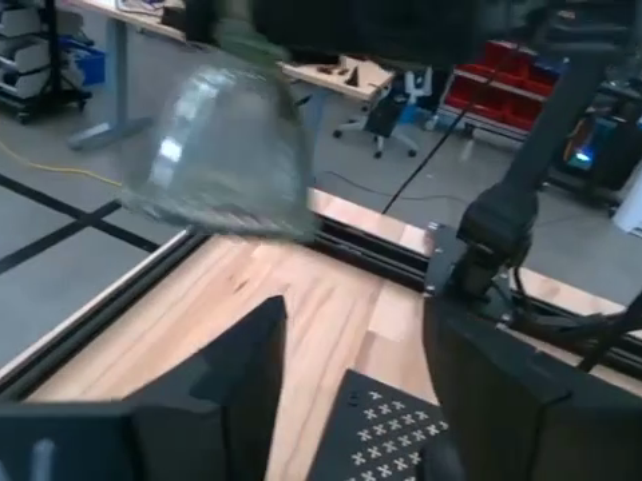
Prompt: Camera-to-pixel 397,161 range? I need it in inches. Answer in a sentence.
Response: The distance from the camera to pixel 397,161 comes out to 133.7 inches.

Prompt: Camera-to-pixel 269,354 range? I need it in inches. Answer in a sentence.
Response: The distance from the camera to pixel 269,354 comes out to 3.2 inches.

Prompt: Camera-to-pixel 107,159 range? I need it in inches. Answer in a sentence.
Response: The distance from the camera to pixel 107,159 comes out to 93.3 inches.

Prompt: Camera-to-pixel 262,457 range? I need it in inches. Answer in a sentence.
Response: The distance from the camera to pixel 262,457 comes out to 3.2 inches.

Prompt: Camera-to-pixel 233,181 range? I need it in inches. Answer in a sentence.
Response: The distance from the camera to pixel 233,181 comes out to 5.8 inches.

